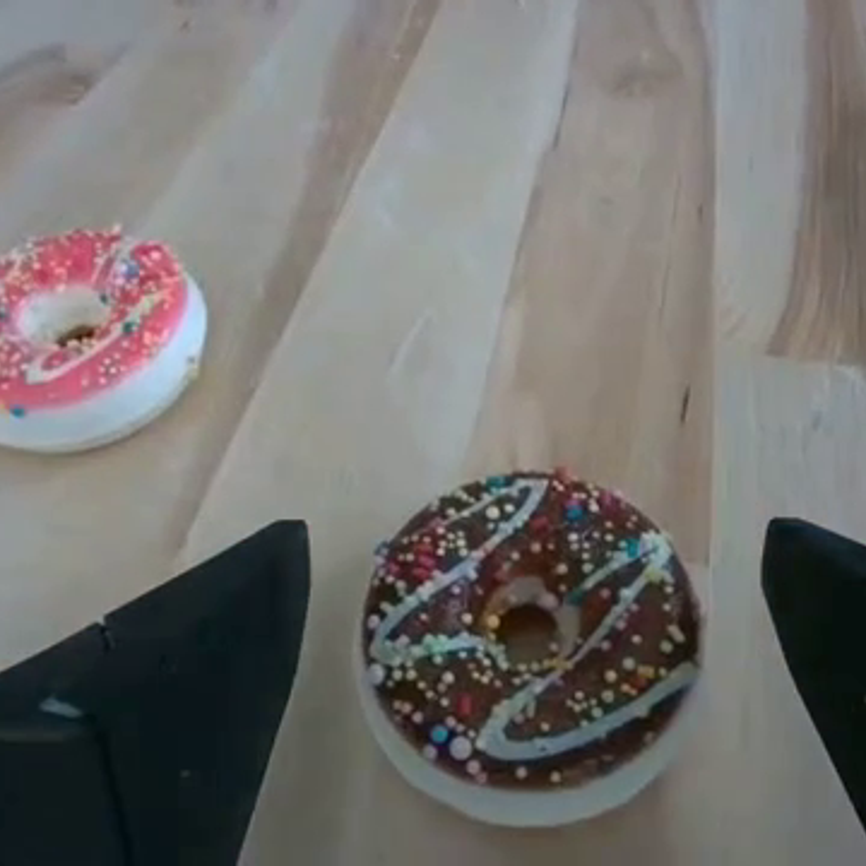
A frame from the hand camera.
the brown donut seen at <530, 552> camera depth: 11 centimetres.
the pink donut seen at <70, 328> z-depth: 15 centimetres.
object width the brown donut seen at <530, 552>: 4 centimetres.
